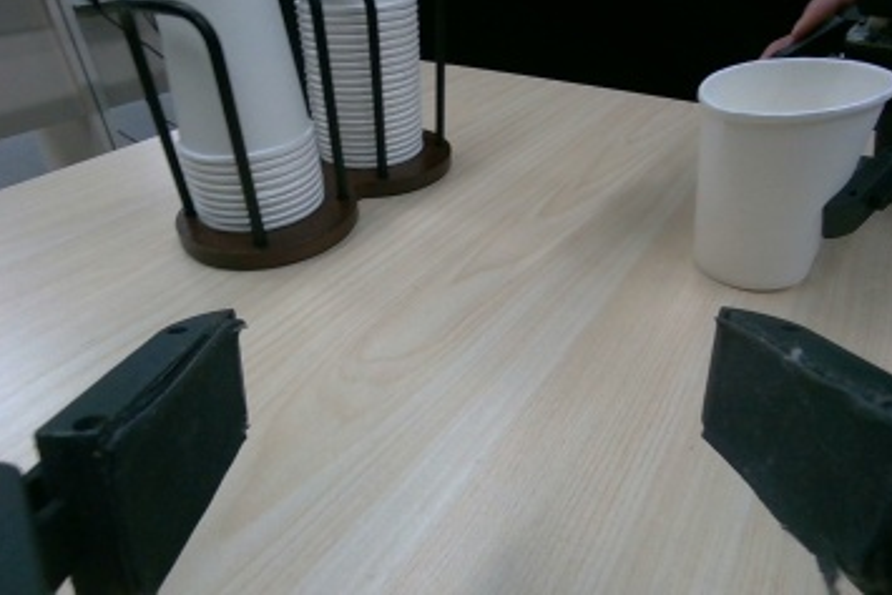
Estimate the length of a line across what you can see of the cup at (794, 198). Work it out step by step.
True size ≈ 11.2 cm
Opposite edges: (791, 283), (800, 58)
Apparent size = √((800 - 791)² + (283 - 58)²) = 225 px
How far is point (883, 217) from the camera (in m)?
0.330
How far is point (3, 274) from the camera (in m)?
0.294
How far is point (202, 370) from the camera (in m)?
0.078
